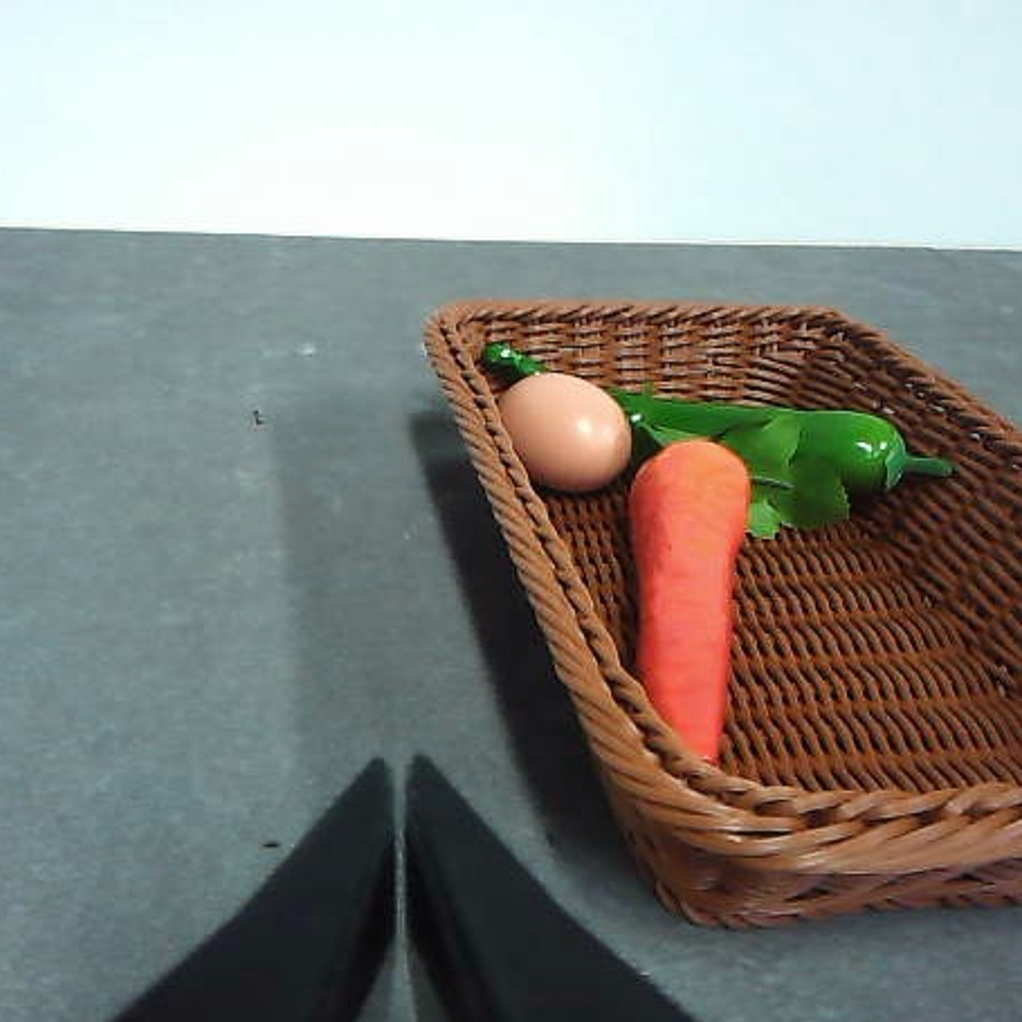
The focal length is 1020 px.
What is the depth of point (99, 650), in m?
0.332
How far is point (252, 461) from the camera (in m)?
0.446
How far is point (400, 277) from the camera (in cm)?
66.7
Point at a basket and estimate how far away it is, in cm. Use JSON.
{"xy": [924, 742], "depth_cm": 30.0}
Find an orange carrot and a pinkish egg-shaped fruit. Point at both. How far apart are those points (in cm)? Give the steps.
Orange carrot: pixel (692, 582), depth ≈ 30.6 cm
Pinkish egg-shaped fruit: pixel (569, 430), depth ≈ 38.9 cm
Offset across the image ≈ 6.0 cm
Depth offset = 38.9 - 30.6 = 8.3 cm
Distance = √(offset across the image² + depth offset²) = √(6.0² + 8.3²) = 10.2 cm
